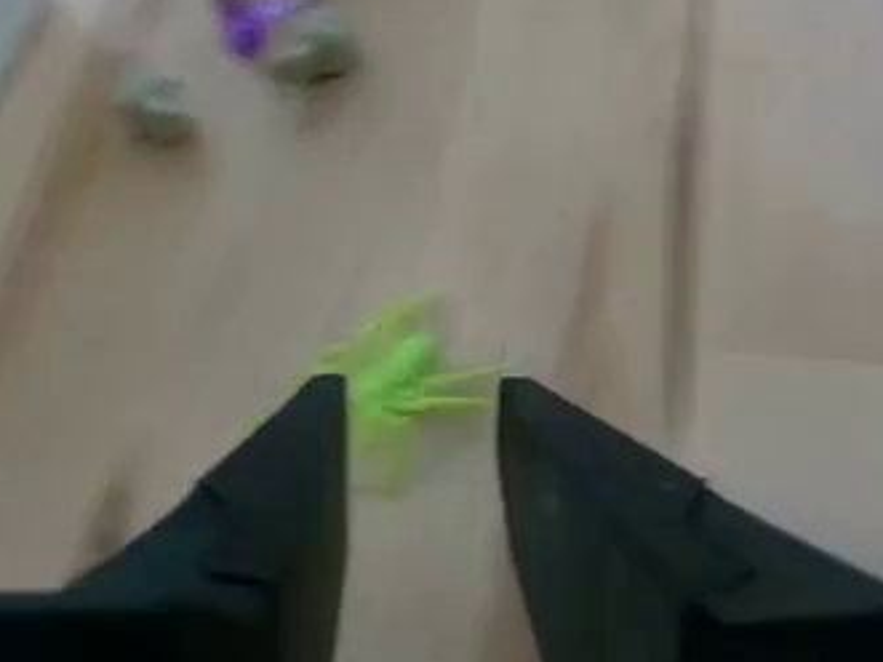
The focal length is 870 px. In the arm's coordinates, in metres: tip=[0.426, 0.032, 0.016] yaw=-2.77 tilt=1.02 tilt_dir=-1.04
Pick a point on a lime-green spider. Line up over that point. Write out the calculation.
Lime-green spider: pixel (401, 375)
Where the gripper would land: (453, 480)
Offset right in the image ≈ -0.007 m
Offset up in the image ≈ 0.017 m
Image right, in the arm's axes = (cos(yaw), sin(yaw)) = (cos(-2.77), sin(-2.77)) = (-0.932, -0.363)
Image up, in the arm's axes = (-sin(yaw), cos(yaw)) = (0.363, -0.932)
Move = offset right · image right + offset up · image up = -0.007 · (-0.932, -0.363) + 0.017 · (0.363, -0.932) = (0.013, -0.013) m
Goal = tip + move = (0.426, 0.032) + (0.013, -0.013) = (0.439, 0.019) m
Distance to move = √(0.013² + (-0.013)²) = 0.018 m
Already lined up (within 0.02 m)? 0.018 < 0.02, so yes
